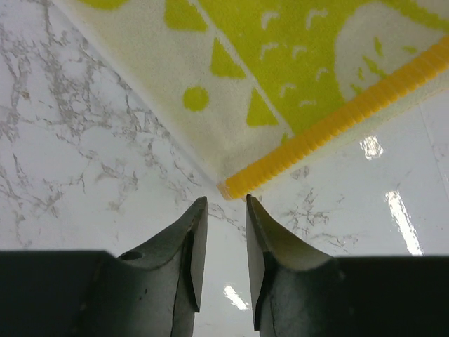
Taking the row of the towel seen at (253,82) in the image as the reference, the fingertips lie below it.
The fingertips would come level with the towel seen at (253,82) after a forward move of 6 centimetres.
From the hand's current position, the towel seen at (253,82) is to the right.
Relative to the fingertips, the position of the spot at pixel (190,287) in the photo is lower.
